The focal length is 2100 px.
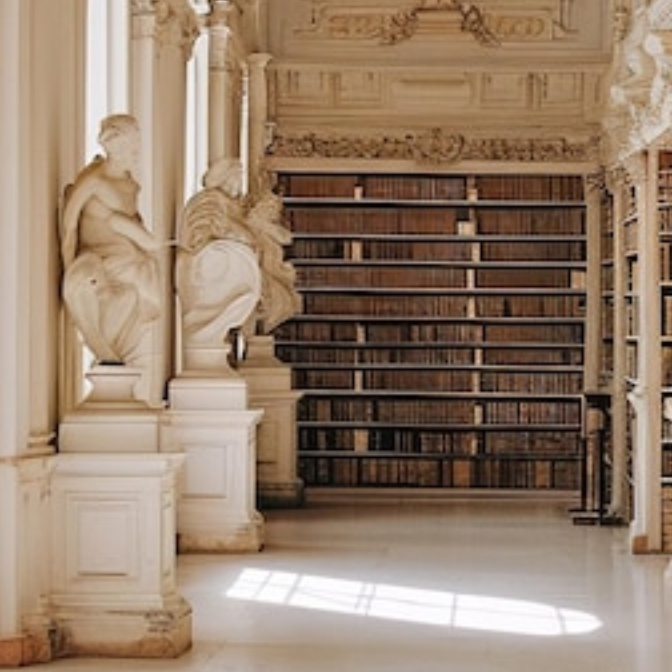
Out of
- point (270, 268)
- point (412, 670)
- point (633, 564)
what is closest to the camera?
point (412, 670)

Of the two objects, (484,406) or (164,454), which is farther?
(484,406)

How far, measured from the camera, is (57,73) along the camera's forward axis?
11.0 meters

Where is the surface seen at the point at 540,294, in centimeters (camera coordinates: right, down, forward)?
(212, -43, 2171)

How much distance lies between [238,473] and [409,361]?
19.6ft

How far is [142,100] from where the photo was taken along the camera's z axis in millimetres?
14837

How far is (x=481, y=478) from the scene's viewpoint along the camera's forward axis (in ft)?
71.1

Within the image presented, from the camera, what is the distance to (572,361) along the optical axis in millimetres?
21784

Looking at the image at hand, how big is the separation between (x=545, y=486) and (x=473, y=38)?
15.9 feet

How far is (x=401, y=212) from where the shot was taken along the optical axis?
72.6ft

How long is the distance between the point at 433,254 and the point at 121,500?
11.4 m

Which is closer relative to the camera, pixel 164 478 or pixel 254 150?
pixel 164 478

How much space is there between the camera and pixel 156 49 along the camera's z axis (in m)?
15.0

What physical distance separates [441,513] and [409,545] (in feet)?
9.89

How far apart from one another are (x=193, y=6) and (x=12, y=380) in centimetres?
787

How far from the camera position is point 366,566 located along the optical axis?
14815mm

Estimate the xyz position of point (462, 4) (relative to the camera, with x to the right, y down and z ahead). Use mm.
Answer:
(1363, -3579, 22414)

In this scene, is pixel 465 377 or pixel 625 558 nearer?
pixel 625 558

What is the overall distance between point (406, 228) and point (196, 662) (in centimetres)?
1186

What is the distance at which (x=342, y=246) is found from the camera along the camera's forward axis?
22.0 metres

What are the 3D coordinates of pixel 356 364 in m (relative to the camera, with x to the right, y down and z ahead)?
(0.21, 0.29, 21.90)

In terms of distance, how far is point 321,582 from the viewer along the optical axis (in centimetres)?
1386

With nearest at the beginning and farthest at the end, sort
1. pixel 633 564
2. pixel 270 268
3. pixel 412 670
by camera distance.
pixel 412 670, pixel 633 564, pixel 270 268
